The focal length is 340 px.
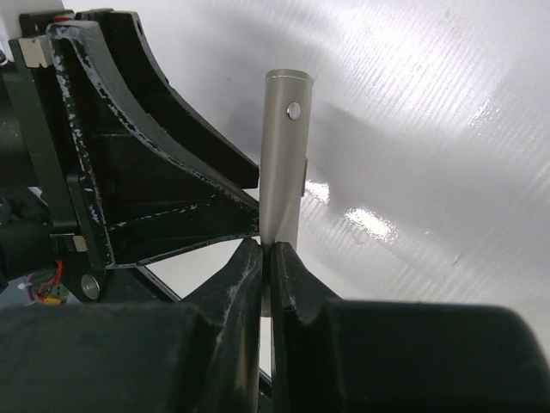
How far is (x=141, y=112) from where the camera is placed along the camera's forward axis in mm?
137

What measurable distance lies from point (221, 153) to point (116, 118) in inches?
3.32

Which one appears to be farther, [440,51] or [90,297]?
[90,297]

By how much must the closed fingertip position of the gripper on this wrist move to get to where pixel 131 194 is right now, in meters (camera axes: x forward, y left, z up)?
(0.004, 0.062, 0.025)

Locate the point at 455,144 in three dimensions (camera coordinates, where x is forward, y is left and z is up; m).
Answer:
(0.220, -0.117, 0.041)

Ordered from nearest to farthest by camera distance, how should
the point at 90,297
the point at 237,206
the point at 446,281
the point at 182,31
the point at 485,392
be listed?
1. the point at 485,392
2. the point at 237,206
3. the point at 446,281
4. the point at 182,31
5. the point at 90,297

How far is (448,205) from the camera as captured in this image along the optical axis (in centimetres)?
23.0

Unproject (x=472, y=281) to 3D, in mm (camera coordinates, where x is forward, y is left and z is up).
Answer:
(236, -136, -51)

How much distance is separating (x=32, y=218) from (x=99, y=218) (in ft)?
1.025

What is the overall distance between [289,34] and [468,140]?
0.141 m

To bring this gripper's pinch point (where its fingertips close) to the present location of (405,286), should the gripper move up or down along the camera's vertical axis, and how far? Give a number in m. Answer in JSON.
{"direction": "down", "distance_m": 0.040}

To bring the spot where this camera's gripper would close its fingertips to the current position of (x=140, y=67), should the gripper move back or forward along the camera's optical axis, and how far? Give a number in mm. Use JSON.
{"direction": "forward", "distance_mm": 26}

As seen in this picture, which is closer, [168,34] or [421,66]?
[421,66]

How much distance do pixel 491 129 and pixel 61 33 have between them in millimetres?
227

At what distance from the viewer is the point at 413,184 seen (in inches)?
9.27

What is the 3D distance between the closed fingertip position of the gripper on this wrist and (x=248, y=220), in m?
0.032

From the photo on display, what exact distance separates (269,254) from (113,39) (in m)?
0.133

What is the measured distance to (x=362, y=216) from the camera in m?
0.254

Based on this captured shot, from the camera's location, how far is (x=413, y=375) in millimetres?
31

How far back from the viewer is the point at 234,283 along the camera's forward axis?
0.093 meters

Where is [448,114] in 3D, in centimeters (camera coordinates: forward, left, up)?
(21.8, -11.1, 6.0)

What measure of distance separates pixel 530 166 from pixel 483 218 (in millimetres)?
41

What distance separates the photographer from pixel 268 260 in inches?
4.54

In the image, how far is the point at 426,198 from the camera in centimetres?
23.4

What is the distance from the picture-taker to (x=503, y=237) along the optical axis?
22.3 cm

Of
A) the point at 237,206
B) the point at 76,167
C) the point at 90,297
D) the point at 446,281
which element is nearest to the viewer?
the point at 76,167

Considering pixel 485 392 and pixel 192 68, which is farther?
pixel 192 68
